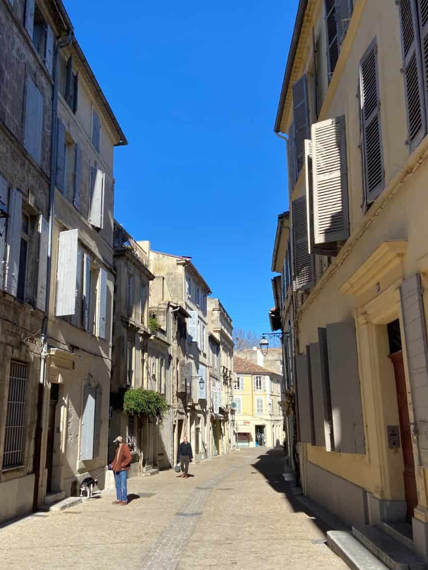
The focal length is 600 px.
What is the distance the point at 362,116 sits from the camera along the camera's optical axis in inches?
314

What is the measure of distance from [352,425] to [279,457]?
28.1 metres

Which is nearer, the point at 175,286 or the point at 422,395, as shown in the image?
the point at 422,395

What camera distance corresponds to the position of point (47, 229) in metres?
12.2

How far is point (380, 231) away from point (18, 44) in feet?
25.9

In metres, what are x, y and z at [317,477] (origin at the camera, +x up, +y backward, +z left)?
(-3.78, -11.97, -2.04)

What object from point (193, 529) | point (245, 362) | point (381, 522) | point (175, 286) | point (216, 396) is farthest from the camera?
point (245, 362)

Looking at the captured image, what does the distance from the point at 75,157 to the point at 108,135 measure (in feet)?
12.4

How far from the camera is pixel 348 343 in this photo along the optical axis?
8495 millimetres

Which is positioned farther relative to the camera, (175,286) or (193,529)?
(175,286)

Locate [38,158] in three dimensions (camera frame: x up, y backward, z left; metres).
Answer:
(2.54, -11.98, 3.54)

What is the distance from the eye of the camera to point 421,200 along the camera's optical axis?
19.2 feet

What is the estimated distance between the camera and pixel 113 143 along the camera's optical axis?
18.5 metres

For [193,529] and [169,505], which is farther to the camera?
[169,505]

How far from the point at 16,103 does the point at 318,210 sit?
234 inches

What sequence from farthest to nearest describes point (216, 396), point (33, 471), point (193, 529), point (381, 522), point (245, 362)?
point (245, 362) > point (216, 396) > point (33, 471) > point (193, 529) > point (381, 522)

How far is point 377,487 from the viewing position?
7.49 meters

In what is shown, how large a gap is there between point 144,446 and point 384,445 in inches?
692

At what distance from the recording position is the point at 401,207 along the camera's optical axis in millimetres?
6459

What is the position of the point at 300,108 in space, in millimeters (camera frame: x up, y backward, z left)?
(3761, -12774, -1847)

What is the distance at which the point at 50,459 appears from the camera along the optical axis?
1246 centimetres

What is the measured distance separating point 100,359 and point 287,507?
654 centimetres

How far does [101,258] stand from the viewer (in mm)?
16068
